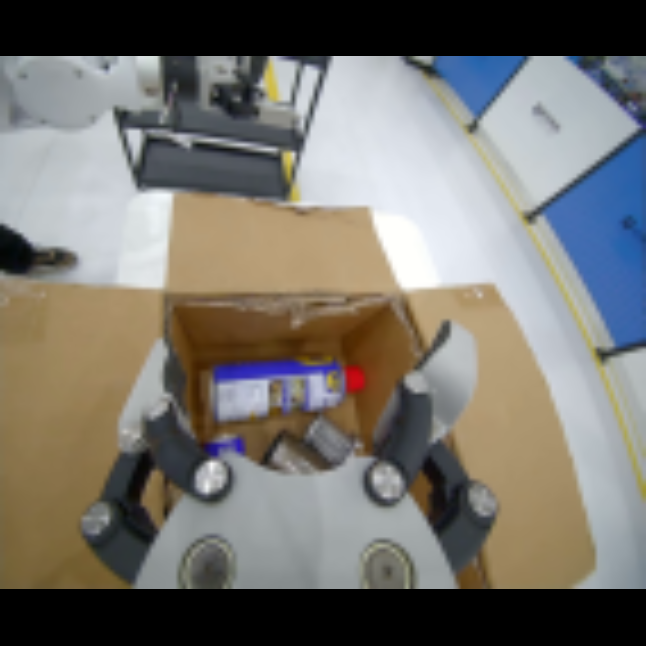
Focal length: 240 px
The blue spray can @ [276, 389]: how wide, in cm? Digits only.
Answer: 6.3
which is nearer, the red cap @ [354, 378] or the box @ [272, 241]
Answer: box
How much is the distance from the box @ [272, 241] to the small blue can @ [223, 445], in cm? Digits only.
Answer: 22.0
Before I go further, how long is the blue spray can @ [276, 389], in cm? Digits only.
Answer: 18.8
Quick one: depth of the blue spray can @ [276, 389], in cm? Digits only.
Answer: 27.6
